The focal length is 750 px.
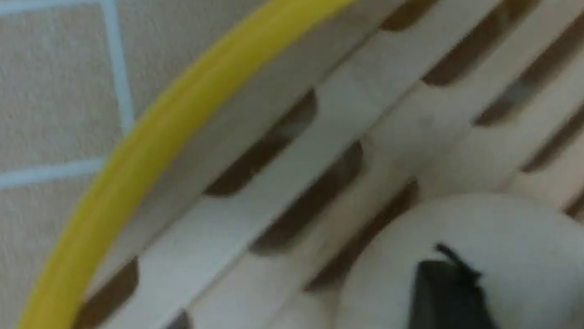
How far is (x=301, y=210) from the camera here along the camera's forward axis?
0.155 metres

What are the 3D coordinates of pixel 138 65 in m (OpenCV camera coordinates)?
(-0.036, -0.023, 0.172)

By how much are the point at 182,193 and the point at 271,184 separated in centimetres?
1.8

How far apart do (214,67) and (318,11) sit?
0.020 meters

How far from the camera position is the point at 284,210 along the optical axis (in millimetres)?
155

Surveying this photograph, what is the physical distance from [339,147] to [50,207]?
0.067 metres

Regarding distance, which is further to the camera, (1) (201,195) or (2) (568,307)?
(1) (201,195)

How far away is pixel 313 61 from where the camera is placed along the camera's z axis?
0.156 meters

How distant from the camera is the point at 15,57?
0.547ft

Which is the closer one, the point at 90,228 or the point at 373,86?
the point at 90,228

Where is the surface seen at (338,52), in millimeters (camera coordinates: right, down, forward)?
(10, -23, 157)

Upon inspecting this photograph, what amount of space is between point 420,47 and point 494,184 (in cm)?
3.3

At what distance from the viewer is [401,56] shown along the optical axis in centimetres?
16.0

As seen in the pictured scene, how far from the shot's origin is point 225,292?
0.498 ft

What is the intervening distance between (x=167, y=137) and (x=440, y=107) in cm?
6.7

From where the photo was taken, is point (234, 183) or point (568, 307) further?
point (234, 183)

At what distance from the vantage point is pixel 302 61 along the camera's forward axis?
15.5 centimetres

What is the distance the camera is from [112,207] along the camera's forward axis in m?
0.118

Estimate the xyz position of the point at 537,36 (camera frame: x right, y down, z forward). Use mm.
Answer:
(53, -28, 165)

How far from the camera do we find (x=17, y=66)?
16.7cm
